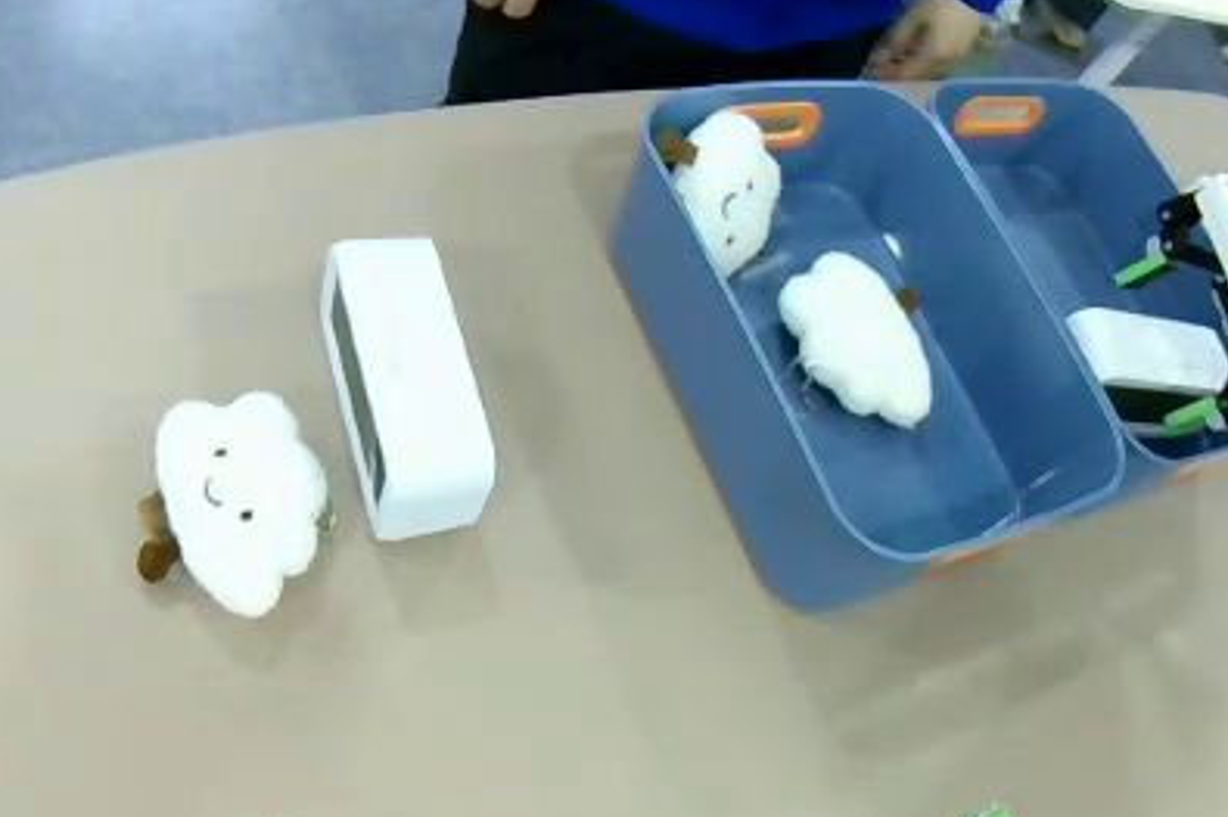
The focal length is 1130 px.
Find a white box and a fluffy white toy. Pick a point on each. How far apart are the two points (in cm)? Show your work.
White box: pixel (405, 383), depth ≈ 47.3 cm
Fluffy white toy: pixel (862, 352), depth ≈ 58.8 cm
Gap in the image plane ≈ 22.3 cm
Depth gap = 58.8 - 47.3 = 11.5 cm
Distance = √(gap in the image plane² + depth gap²) = √(22.3² + 11.5²) = 25.1 cm
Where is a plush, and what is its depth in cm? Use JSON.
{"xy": [240, 507], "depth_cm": 45.7}
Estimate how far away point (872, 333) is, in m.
0.59
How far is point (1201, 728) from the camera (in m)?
0.64
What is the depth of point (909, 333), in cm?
60.7
